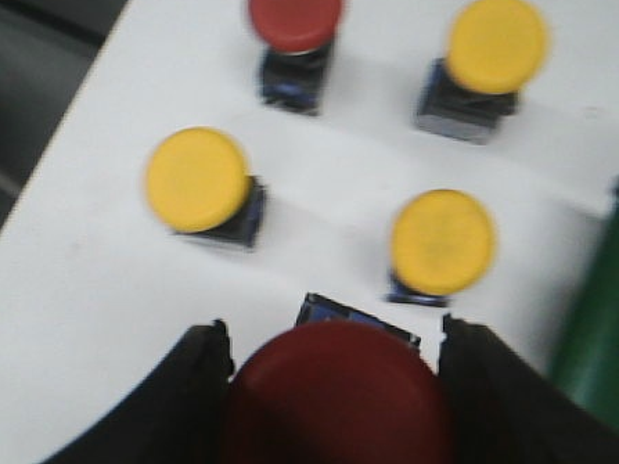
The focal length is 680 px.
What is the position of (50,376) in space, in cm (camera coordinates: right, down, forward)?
(-11.5, 6.4, 30.9)

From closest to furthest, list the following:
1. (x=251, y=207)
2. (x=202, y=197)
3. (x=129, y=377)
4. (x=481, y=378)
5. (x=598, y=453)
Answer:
(x=598, y=453) < (x=481, y=378) < (x=202, y=197) < (x=251, y=207) < (x=129, y=377)

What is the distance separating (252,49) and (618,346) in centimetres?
21.0

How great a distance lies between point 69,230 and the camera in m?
0.320

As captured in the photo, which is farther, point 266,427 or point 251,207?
point 251,207

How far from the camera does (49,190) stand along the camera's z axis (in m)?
0.323

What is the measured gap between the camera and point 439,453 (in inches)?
4.11

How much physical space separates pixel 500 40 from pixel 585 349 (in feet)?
0.377

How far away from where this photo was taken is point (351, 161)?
32.0 cm

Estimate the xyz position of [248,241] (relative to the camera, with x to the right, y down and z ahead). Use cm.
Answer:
(-2.6, 0.4, 29.4)

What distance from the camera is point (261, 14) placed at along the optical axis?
0.252 meters

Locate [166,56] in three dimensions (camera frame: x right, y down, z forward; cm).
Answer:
(-6.9, -8.6, 33.2)

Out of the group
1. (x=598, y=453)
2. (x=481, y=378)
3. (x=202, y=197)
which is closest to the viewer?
(x=598, y=453)

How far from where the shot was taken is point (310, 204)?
1.043 feet

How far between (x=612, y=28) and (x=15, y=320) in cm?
31.2

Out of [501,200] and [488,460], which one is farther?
[501,200]

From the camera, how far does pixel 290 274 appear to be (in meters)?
0.313

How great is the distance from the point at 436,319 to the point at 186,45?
17.8 cm

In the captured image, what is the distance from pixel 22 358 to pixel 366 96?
0.197 meters

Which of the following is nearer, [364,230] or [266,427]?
[266,427]

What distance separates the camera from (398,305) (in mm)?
309

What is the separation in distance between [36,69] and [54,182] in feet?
2.957

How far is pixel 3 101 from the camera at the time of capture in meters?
1.122
